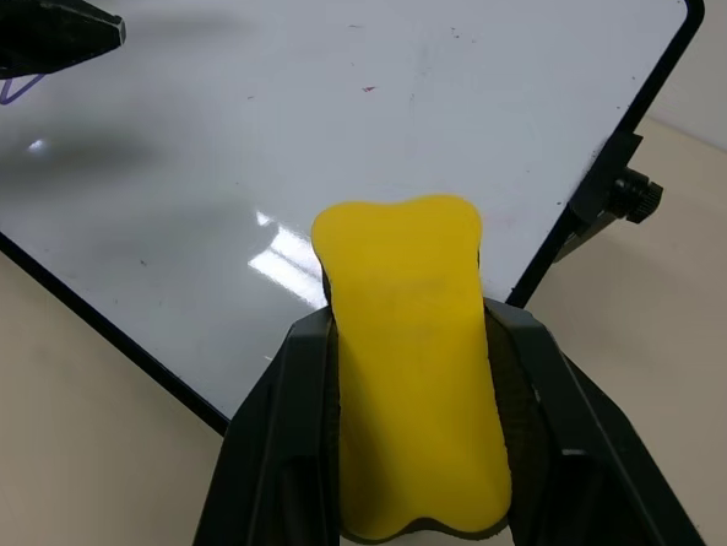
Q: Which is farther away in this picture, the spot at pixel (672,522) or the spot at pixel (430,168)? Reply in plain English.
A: the spot at pixel (430,168)
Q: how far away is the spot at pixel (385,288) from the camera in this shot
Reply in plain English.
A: It's about 0.094 meters away.
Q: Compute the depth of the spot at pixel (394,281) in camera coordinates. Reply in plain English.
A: Close to 0.095 meters.
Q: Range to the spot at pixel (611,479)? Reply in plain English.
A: It's 0.061 meters away.
